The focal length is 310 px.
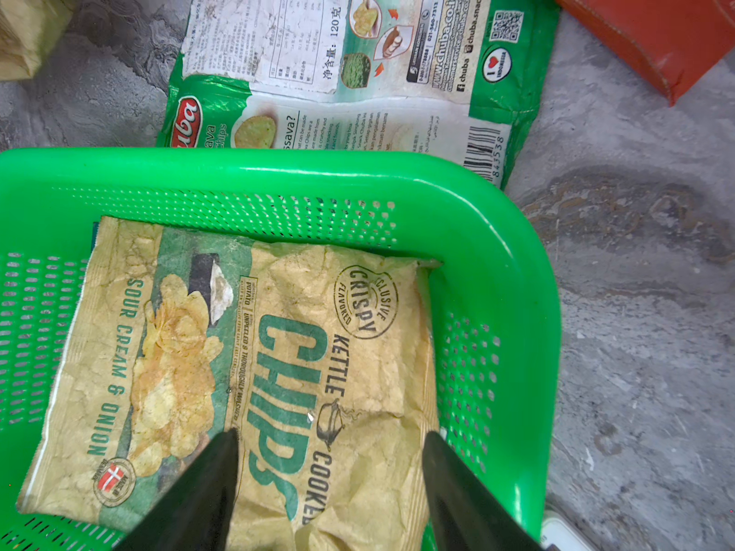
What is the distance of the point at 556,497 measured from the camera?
0.701 feet

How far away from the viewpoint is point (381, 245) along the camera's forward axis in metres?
0.19

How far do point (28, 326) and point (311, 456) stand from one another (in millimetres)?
238

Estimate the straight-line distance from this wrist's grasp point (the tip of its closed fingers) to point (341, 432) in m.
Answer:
0.10

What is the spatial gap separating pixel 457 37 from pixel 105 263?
305mm

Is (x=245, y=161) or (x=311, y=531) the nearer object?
(x=245, y=161)

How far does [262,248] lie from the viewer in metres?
0.21

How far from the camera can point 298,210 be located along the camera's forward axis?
16.6 cm

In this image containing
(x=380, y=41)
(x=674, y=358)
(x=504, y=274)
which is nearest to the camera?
(x=504, y=274)

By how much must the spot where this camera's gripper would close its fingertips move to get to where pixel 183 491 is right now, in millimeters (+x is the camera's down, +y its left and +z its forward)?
(-3, 31, -28)

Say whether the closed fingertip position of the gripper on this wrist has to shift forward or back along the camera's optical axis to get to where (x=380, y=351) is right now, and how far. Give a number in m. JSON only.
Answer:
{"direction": "forward", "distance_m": 0.089}

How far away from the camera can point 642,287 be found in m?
0.21

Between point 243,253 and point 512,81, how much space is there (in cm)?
21.2

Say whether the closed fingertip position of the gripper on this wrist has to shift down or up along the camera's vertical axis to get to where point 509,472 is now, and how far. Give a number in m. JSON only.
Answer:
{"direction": "down", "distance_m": 0.022}

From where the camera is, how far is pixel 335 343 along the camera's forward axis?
7.50 inches

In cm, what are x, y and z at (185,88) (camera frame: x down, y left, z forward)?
(-14.7, 15.4, 24.1)

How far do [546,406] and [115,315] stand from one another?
27.3cm

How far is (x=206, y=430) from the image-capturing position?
20.7 centimetres

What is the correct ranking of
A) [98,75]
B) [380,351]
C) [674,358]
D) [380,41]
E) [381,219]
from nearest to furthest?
[381,219] < [380,351] < [674,358] < [380,41] < [98,75]

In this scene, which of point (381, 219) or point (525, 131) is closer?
point (381, 219)

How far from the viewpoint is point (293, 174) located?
0.14 m

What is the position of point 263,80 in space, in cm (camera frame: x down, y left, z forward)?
(-14.7, 8.4, 23.8)

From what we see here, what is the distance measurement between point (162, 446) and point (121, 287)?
0.375ft

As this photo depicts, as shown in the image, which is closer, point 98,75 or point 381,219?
point 381,219

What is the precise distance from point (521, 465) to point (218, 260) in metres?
0.20

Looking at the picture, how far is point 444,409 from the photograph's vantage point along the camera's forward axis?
0.609ft

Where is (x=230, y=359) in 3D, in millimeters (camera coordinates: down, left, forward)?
(55, 96, 206)
